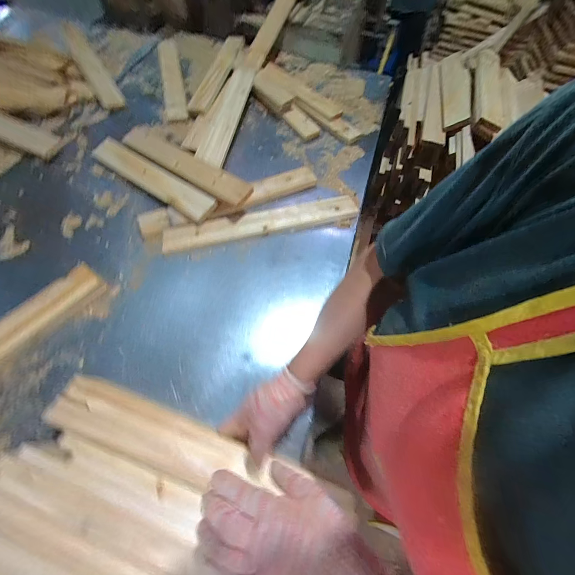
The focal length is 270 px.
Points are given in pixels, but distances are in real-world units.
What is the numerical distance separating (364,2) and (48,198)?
72.72 inches

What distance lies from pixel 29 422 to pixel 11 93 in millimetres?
1100

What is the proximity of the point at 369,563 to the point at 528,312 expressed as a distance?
0.876 ft

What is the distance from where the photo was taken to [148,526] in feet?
1.250

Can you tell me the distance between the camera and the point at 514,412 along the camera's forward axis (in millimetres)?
160

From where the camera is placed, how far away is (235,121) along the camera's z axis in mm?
913

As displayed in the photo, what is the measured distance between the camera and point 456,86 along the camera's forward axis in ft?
3.408

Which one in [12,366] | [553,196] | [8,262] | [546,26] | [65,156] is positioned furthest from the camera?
[546,26]

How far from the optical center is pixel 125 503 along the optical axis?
0.390 m

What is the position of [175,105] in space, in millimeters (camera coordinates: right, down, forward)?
(-417, -680, 1003)

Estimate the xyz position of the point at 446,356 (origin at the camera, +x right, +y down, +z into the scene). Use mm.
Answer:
(116, 51, 198)

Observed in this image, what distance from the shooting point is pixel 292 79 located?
3.774ft

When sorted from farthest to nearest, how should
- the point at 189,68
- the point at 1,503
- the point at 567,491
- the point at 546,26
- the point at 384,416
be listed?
the point at 546,26, the point at 189,68, the point at 1,503, the point at 384,416, the point at 567,491

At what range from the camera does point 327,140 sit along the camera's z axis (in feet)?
3.160

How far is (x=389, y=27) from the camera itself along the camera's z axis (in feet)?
5.690

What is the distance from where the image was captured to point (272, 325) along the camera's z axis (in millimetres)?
614

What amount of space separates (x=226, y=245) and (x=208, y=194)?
14.7 centimetres

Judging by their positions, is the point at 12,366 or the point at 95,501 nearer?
the point at 95,501

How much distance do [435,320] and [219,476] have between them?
279mm

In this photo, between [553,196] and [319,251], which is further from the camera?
[319,251]

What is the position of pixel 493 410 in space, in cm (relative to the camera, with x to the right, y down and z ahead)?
(12.9, 7.7, 16.8)

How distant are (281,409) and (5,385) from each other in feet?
1.823

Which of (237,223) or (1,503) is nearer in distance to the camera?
(1,503)
